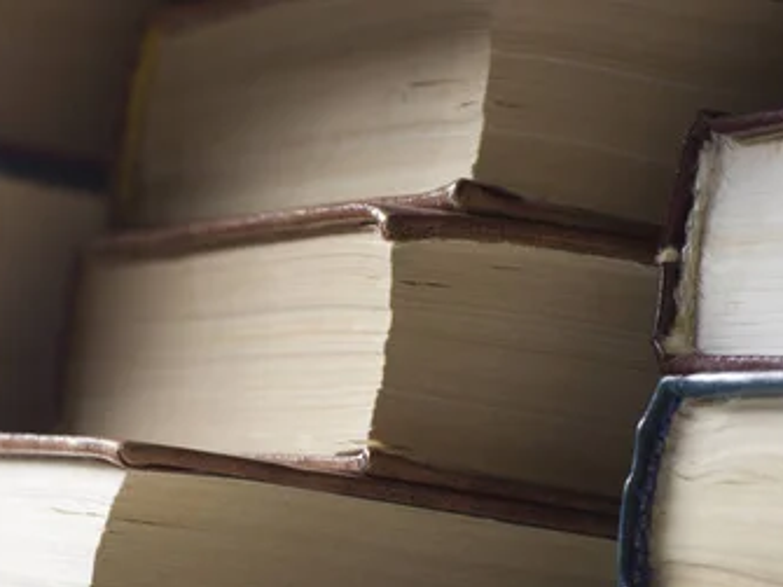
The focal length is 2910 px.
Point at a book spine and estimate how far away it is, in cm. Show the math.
Position in the image: (690, 244)
Opposite edges: (686, 373), (723, 118)
Apparent size = √((723 − 686)² + (373 − 118)²) = 258 px
Physical size ≈ 4.2 cm
Depth = focal length × physical size / apparent size = 2910 × 4.2 / 258 = 47.4 cm
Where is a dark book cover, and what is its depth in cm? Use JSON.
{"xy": [643, 529], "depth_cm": 46.9}
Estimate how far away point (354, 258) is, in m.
0.52
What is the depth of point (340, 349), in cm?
52.2
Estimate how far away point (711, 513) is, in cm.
45.9
